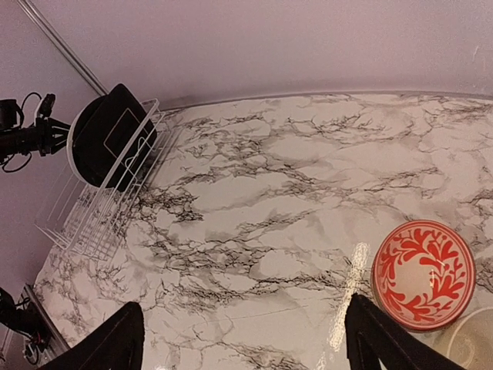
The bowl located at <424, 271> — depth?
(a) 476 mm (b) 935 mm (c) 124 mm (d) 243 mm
(d) 243 mm
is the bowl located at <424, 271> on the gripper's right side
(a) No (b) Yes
(b) Yes
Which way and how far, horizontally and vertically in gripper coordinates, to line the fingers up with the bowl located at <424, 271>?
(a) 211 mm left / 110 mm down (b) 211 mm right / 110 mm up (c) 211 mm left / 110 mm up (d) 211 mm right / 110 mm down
(d) 211 mm right / 110 mm down
